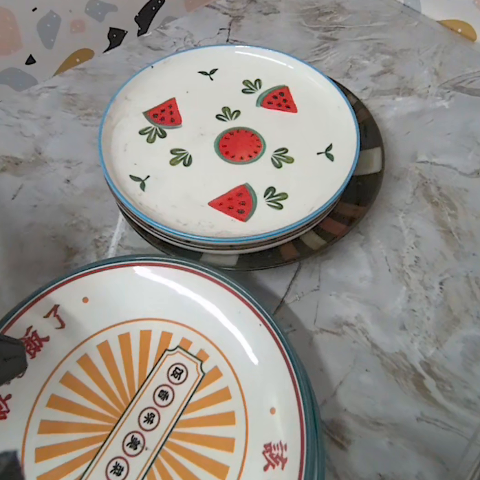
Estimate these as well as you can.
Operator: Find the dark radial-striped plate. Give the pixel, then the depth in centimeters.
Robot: (x=370, y=166), 36.5 centimetres
